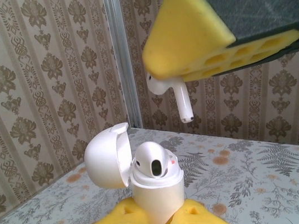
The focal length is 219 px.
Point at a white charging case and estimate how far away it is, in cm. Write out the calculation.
Pixel: (157, 195)
Edges: (95, 136), (180, 206)
Apparent span = sqrt((180 - 95)^2 + (206 - 136)^2) = 110 px
Physical span: about 4.1 cm
Depth = focal length * physical span / apparent span = 219 * 4.1 / 110 = 8.2 cm
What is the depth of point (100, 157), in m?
0.076
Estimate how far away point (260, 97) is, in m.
0.650
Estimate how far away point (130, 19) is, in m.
0.758
